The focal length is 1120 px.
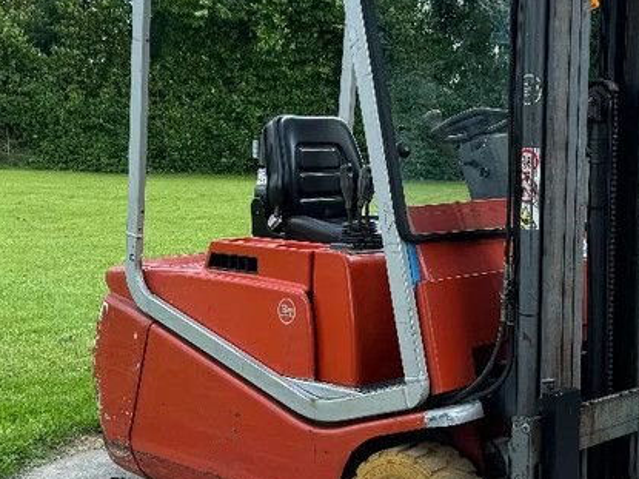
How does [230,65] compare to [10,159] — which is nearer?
[230,65]

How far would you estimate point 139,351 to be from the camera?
4328 millimetres

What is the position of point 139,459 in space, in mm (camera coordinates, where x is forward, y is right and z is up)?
(4386, -691, -853)

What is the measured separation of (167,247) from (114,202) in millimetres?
9008

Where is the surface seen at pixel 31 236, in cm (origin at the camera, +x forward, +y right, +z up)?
(1517, -378, 4)

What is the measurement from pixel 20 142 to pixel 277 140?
1320 inches

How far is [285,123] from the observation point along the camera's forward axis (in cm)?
438

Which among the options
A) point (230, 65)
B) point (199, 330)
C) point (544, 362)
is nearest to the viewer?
point (544, 362)

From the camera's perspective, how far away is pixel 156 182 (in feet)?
81.3

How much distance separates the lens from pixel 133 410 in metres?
4.36

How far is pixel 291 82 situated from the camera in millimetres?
18219

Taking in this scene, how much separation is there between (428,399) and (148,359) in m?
1.35

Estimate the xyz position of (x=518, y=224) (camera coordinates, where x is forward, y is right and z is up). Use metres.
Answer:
(3.23, 0.58, 0.04)

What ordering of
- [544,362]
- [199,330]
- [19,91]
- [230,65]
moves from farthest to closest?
[19,91] → [230,65] → [199,330] → [544,362]

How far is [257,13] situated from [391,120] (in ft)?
70.1

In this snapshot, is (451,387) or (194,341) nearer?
(451,387)

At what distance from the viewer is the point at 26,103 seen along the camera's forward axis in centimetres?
3579

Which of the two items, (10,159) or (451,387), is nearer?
(451,387)

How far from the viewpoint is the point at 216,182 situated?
25818mm

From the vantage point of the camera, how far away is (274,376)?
3.75 m

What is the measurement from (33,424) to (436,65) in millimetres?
3129

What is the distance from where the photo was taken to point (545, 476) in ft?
10.3

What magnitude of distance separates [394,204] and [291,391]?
77 centimetres
